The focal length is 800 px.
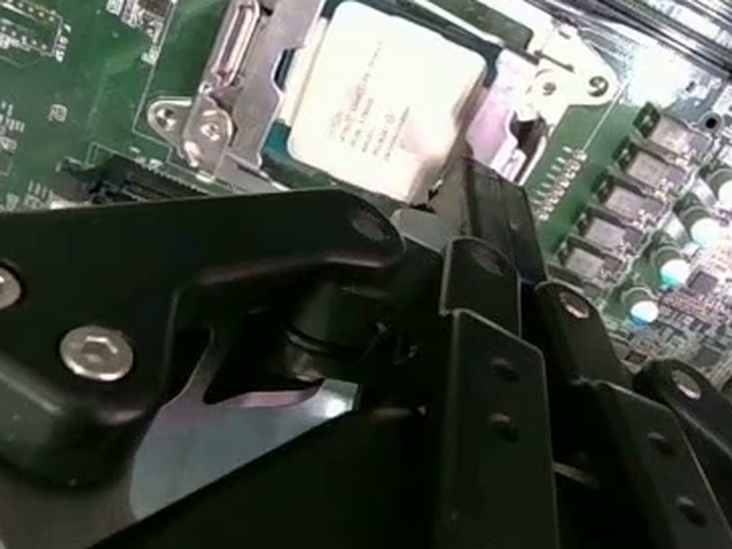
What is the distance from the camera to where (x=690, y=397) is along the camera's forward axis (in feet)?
0.365

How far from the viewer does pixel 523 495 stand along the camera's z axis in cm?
7.3

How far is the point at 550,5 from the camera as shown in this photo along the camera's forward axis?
185 mm

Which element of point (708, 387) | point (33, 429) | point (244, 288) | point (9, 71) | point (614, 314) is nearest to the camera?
point (33, 429)

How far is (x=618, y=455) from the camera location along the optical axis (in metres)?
0.086

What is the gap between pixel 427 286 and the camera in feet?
0.371

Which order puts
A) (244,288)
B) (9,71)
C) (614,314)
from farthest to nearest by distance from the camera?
1. (614,314)
2. (9,71)
3. (244,288)

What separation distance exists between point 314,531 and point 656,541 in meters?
0.033

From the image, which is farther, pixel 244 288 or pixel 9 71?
pixel 9 71

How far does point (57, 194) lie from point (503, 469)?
0.526 feet

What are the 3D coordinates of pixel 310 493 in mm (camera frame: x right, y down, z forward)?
(-5, 20, 74)

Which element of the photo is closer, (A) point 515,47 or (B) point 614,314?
(A) point 515,47

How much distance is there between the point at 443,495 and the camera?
0.226 feet

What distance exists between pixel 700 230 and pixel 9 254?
6.92 inches

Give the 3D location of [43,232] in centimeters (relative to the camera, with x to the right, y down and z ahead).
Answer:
(-3.3, -0.4, 8.4)

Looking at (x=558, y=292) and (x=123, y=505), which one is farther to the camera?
(x=558, y=292)

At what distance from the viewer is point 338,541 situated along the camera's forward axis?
0.070 meters

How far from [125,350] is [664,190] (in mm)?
170

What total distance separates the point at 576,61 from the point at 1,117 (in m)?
0.147

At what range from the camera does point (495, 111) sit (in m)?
0.192

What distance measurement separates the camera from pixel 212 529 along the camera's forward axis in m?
0.067

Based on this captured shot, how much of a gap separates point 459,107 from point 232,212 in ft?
0.342

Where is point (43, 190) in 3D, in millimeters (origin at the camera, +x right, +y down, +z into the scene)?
(-87, -23, 221)
